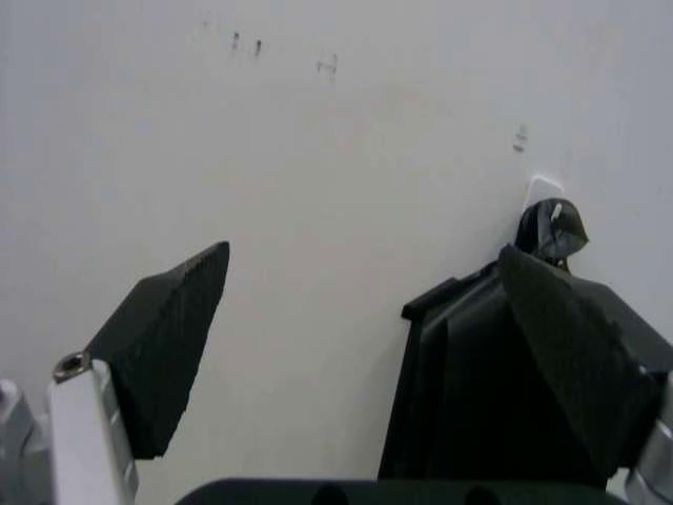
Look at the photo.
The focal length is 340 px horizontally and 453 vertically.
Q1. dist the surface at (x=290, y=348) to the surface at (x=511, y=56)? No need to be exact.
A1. 43 cm.

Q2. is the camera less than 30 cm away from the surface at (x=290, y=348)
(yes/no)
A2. No.

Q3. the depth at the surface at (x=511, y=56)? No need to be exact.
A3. 46 cm.

